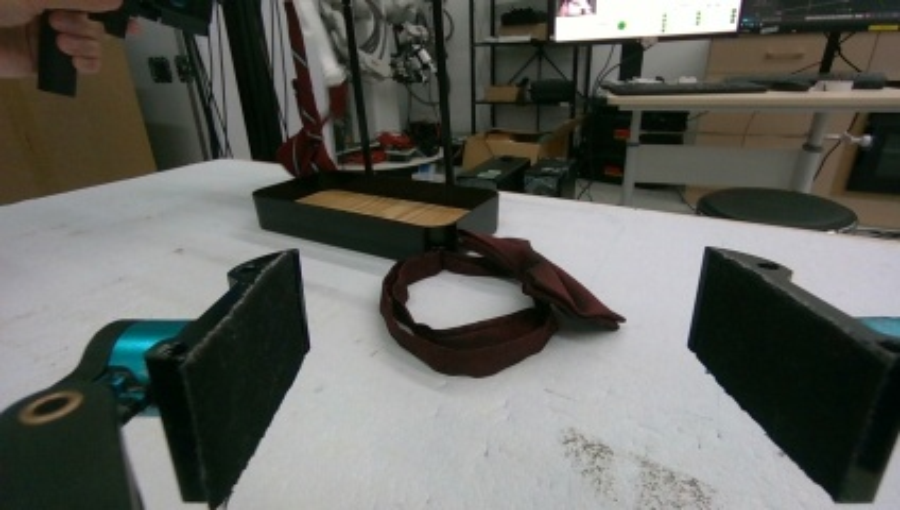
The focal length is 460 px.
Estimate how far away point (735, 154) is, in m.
1.651
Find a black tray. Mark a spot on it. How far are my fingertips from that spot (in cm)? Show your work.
Where the fingertips would meet: pixel (486, 281), depth ≈ 11.2 cm
Black tray: pixel (378, 236), depth ≈ 32.6 cm
Forward = object depth - fingertip depth = 32.6 - 11.2 = 21.4 cm
Right of the fingertips ≈ -5.9 cm
Down from the fingertips ≈ -1.9 cm
Straight-line distance = √(forward² + right² + down²) = √(21.4² + (-5.9)² + (-1.9)²) = 22.3 cm
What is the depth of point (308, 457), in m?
0.169
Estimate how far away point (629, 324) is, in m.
0.243
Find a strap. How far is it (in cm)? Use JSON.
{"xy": [474, 349], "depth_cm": 20.4}
